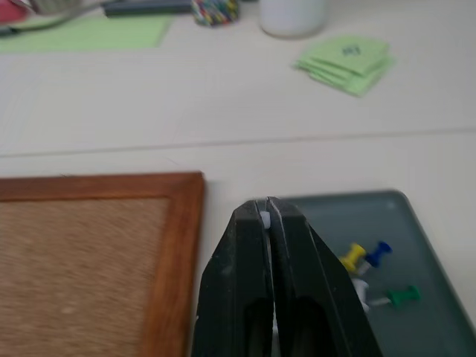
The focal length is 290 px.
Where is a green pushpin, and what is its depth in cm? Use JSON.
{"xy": [397, 297], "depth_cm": 14.4}
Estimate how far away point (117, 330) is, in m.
0.135
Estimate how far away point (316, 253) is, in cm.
6.7
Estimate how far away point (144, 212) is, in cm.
17.6
